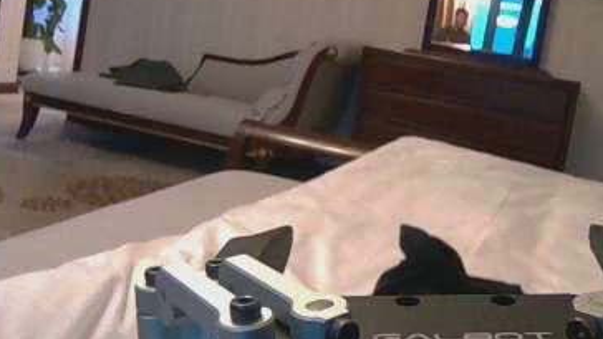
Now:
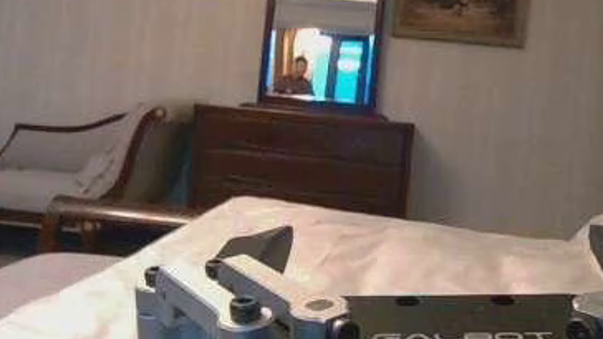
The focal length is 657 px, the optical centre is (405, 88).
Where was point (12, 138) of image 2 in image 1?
[200, 66]
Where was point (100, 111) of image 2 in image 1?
[277, 48]
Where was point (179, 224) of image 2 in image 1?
[351, 156]
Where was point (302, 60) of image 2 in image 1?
[463, 12]
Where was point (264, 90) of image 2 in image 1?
[429, 37]
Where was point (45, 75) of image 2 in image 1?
[231, 11]
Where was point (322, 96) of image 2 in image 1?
[481, 49]
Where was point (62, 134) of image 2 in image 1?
[242, 67]
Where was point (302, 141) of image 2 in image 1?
[464, 90]
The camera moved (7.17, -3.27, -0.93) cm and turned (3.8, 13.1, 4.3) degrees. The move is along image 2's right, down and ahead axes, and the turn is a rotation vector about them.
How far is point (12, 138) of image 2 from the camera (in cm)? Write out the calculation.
In image 1: (200, 66)
Lens distortion: small
Corrected for the turn = (200, 66) rotated by (-3.8, -13.1, -4.3) degrees = (19, 133)
Disparity in x = 19 − 12 = 7 px, too small to triangulate
Depth ≈ 377.0 cm
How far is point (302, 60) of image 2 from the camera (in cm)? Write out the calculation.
In image 1: (463, 12)
Lens distortion: small
Corrected for the turn = (463, 12) rotated by (-3.8, -13.1, -4.3) degrees = (308, 57)
Disparity in x = 308 − 302 = 6 px, too small to triangulate
Depth ≈ 385.1 cm
